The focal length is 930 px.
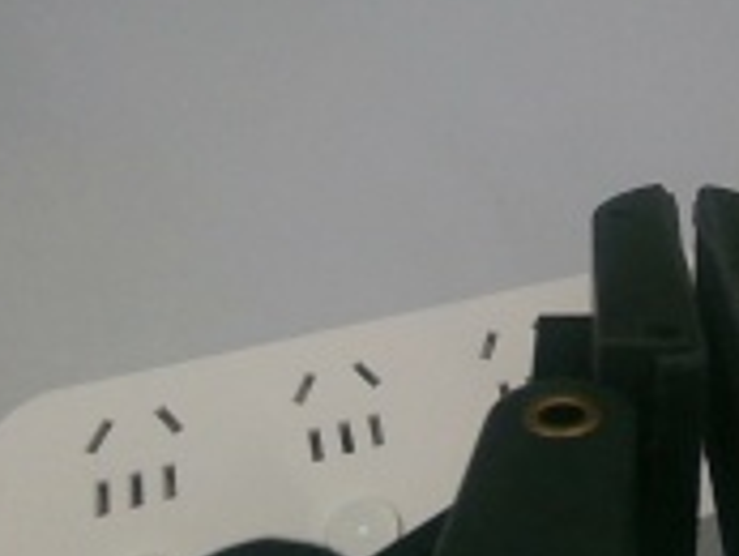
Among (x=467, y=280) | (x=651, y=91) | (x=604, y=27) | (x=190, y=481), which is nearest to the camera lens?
(x=190, y=481)

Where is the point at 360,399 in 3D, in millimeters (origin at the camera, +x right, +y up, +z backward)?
(-1, -26, -212)

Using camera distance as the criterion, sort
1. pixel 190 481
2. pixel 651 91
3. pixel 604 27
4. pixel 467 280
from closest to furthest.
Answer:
pixel 190 481 → pixel 467 280 → pixel 651 91 → pixel 604 27

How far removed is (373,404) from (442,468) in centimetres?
2.2

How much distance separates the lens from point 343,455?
0.205 meters

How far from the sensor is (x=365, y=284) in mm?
271

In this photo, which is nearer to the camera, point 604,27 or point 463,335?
point 463,335

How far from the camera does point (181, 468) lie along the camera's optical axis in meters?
0.208

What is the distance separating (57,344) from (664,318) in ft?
0.718

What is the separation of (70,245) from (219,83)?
0.245 ft

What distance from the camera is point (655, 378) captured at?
0.072 meters

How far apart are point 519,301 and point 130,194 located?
0.132 meters

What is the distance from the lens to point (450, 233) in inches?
10.98

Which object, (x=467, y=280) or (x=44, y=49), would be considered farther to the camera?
(x=44, y=49)

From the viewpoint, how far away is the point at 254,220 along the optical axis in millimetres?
288

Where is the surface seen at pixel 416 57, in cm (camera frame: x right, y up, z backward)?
(1.7, 7.7, -32.5)

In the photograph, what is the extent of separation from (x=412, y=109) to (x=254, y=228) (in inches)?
2.65

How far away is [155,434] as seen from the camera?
214 millimetres

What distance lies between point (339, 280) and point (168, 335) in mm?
47

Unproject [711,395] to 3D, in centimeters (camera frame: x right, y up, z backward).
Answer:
(3.0, -1.0, -7.8)

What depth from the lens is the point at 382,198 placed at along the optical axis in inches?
11.36

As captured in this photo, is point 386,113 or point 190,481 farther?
point 386,113

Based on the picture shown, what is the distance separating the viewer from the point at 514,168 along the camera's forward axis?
11.47 inches
